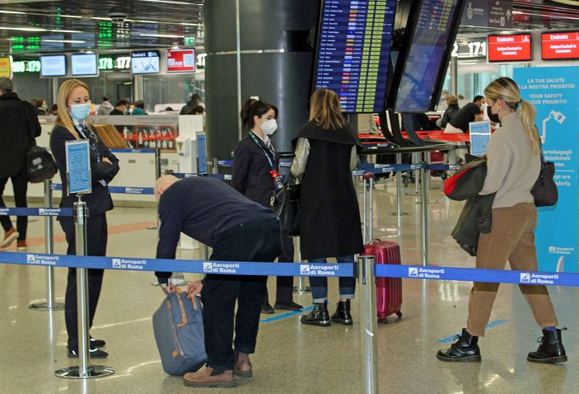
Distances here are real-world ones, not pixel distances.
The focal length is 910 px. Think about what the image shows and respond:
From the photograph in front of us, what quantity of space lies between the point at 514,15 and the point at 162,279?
15720mm

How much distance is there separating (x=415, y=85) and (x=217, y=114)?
199cm

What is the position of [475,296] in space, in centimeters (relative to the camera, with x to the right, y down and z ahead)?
(112, 60, 548)

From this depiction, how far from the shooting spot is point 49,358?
19.0 feet

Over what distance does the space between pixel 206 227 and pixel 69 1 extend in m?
12.2

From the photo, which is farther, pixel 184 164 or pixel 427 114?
pixel 427 114

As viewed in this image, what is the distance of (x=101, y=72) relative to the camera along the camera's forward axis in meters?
32.2

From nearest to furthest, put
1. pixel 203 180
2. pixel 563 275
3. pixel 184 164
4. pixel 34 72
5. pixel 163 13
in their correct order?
pixel 563 275 < pixel 203 180 < pixel 184 164 < pixel 163 13 < pixel 34 72

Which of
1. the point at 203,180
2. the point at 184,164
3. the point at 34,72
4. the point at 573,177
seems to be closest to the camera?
the point at 203,180

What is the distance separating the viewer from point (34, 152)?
21.5ft

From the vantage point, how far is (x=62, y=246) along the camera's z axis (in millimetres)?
10552

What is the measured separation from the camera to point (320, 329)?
21.4 ft

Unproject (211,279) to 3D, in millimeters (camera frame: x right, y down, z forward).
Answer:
(-423, 447, 4944)

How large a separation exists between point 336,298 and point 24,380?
119 inches

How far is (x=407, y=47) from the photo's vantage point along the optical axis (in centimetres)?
866

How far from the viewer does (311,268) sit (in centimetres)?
443

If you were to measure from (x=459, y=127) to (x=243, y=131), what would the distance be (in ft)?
24.4

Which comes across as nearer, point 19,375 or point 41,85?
point 19,375

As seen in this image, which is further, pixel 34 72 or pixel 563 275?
pixel 34 72

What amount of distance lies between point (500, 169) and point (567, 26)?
61.5 ft

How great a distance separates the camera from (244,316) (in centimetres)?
525

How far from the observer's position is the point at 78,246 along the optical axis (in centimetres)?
544

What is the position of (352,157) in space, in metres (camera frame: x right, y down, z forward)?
(0.45, -0.28, 6.43)
